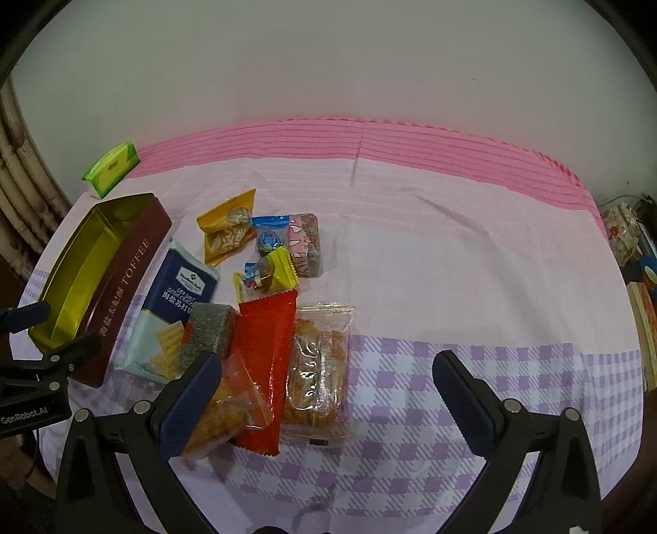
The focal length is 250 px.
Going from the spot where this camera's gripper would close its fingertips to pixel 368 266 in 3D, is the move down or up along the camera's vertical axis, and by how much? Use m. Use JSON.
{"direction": "up", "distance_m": 0.047}

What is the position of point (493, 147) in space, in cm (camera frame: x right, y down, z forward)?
(30.3, -23.8, 33.8)

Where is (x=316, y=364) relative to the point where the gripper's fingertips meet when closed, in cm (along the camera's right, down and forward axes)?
(-0.8, 2.0, 3.3)

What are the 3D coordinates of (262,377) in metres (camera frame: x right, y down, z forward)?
(-0.040, 0.062, 0.147)

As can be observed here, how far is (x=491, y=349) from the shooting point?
17.4 cm

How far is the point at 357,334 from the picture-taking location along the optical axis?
19.2 centimetres

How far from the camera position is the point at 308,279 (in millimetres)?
223

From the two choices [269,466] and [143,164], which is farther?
[143,164]

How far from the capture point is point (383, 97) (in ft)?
1.165

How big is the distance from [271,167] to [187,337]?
0.258m

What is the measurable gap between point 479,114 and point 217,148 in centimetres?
48.7

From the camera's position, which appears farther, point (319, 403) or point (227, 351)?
point (227, 351)

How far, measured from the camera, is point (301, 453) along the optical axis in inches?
5.74

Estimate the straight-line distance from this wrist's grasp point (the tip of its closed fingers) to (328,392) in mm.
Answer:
45

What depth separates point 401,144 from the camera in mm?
346

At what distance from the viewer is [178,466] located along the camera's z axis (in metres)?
0.134

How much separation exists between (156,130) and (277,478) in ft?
2.290

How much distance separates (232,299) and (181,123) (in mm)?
491

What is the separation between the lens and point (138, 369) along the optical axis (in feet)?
0.460

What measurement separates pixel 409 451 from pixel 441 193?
27.7 centimetres

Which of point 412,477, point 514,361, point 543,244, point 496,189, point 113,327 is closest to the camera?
point 412,477

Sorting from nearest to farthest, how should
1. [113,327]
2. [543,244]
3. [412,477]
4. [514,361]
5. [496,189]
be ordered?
[412,477]
[514,361]
[113,327]
[543,244]
[496,189]

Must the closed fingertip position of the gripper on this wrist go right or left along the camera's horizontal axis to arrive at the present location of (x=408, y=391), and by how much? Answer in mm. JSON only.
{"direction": "right", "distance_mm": 59}

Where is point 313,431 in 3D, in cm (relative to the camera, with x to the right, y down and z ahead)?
(-0.8, 10.0, 14.5)

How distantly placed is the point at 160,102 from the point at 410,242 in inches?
23.52

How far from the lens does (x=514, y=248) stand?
8.98 inches

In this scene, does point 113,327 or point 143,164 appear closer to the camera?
point 113,327
